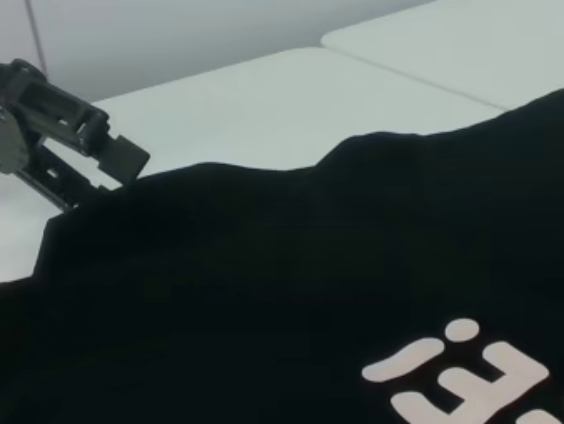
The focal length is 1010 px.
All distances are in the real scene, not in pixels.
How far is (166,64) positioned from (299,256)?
1.312 feet

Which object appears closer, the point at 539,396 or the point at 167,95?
the point at 539,396

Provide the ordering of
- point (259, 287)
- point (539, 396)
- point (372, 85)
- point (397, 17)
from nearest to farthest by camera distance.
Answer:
point (539, 396)
point (259, 287)
point (372, 85)
point (397, 17)

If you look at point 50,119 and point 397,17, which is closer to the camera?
point 50,119

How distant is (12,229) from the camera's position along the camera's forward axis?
57.3 cm

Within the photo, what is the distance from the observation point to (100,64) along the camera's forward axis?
81.3 cm

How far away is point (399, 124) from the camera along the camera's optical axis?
2.110 feet

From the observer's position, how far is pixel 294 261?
0.47 meters

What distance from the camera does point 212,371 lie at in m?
0.40

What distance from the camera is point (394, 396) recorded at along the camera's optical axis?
1.230 feet

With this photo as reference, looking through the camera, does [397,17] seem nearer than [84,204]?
No

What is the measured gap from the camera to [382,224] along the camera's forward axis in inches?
19.56

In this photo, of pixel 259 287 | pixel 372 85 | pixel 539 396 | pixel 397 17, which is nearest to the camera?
pixel 539 396

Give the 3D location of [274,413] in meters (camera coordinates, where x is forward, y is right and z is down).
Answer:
(0.376, -0.003, 0.074)

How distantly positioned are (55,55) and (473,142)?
14.54 inches

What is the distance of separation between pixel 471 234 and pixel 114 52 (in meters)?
0.43

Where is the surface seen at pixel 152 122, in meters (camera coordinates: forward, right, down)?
(0.707, -0.091, -0.063)

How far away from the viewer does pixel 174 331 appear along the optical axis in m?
0.43

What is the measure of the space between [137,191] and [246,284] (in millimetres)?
107

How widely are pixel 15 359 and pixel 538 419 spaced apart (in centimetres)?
21.4

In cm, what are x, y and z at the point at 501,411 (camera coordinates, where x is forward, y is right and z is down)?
(35.8, 7.7, 7.0)

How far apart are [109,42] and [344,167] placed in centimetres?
32.3

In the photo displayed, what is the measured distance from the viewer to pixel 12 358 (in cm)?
43.0
